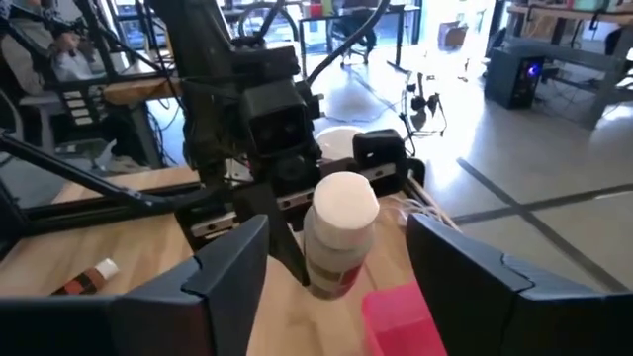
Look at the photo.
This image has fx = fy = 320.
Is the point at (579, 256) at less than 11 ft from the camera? Yes
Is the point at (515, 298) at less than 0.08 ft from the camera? No
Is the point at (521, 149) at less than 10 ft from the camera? Yes
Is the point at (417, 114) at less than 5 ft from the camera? No
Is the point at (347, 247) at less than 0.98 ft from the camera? Yes
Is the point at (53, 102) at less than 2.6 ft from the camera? No
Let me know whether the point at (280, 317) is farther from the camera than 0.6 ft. Yes
